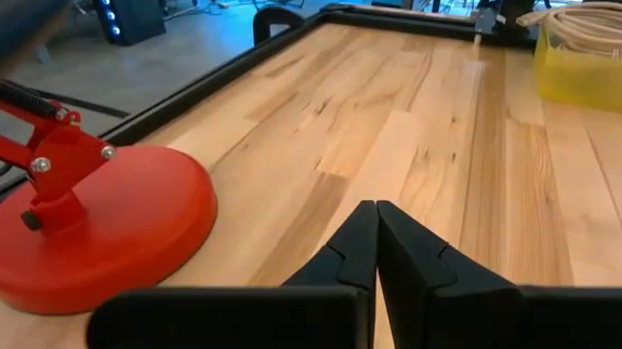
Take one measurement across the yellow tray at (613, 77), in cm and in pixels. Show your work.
Actual size ≈ 6.4 cm
Edge pixels: (605, 109), (619, 58)
Size in the image = √((619 - 605)² + (109 - 58)²) = 53 px
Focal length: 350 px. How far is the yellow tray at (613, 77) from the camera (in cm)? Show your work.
Depth = focal length · actual size / size in the image = 350 · 6.4 / 53 = 42.3 cm
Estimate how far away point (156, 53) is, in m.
2.941
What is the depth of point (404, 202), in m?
0.297
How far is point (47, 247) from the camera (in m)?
0.215
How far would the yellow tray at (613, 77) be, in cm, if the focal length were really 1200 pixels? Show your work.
Depth = focal length · actual size / size in the image = 1200 · 6.4 / 53 = 144.9 cm
